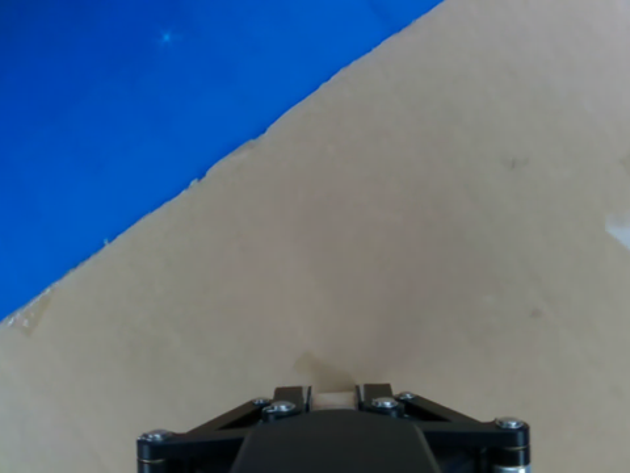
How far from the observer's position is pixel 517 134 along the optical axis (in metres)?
0.271

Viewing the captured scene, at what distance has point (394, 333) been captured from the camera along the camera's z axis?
0.277 metres

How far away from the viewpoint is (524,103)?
0.271 meters

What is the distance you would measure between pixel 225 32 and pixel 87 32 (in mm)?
69

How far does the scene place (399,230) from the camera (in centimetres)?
27.7

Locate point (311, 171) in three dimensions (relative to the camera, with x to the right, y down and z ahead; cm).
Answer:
(-0.2, -3.1, 28.3)

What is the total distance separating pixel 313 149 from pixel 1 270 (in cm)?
16.6

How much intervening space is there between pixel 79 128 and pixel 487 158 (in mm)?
198

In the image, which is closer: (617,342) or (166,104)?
(617,342)

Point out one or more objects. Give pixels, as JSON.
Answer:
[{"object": "small block", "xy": [332, 393]}]

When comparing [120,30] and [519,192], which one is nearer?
[519,192]

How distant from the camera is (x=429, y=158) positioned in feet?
0.906

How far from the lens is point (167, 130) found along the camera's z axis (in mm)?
293

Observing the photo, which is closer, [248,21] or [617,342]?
[617,342]

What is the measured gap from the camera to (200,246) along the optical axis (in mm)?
289

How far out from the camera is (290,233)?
28.4cm

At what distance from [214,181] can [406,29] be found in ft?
0.380

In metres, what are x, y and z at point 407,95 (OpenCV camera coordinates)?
(0.043, -0.066, 0.278)
